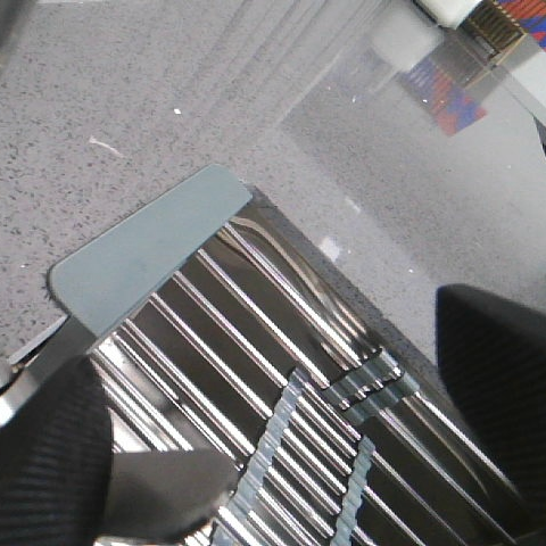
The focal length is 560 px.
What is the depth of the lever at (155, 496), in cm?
10.9
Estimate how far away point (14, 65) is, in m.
0.30
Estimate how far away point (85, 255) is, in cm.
24.9
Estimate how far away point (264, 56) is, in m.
0.55
